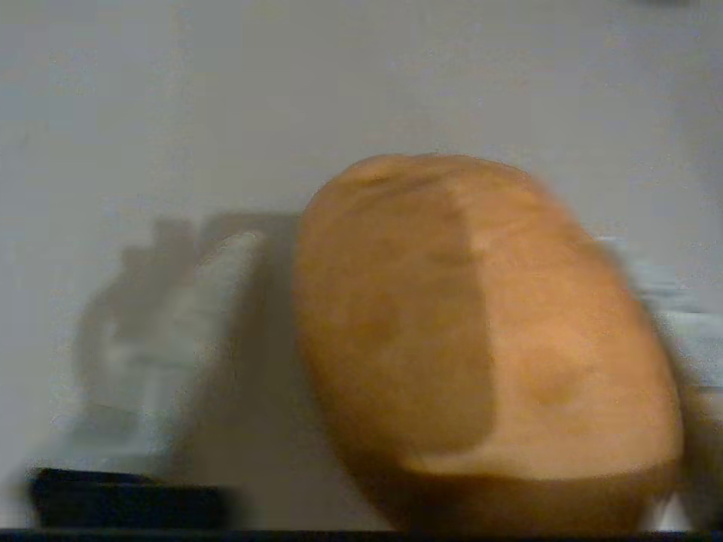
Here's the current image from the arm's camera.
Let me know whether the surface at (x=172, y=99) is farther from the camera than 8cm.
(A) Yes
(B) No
(A) Yes
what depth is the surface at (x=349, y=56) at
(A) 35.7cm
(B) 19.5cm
(B) 19.5cm
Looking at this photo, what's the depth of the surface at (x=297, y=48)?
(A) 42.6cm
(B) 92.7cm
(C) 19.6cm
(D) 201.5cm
(C) 19.6cm
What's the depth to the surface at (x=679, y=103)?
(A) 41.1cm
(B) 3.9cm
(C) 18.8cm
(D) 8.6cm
(C) 18.8cm
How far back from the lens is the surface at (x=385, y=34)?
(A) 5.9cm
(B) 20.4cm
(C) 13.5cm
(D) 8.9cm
(B) 20.4cm
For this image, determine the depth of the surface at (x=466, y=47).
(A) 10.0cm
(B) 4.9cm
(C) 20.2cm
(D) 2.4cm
(C) 20.2cm
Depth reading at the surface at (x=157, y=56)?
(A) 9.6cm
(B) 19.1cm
(B) 19.1cm
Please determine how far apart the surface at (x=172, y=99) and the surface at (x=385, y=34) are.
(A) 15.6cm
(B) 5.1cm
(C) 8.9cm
(C) 8.9cm
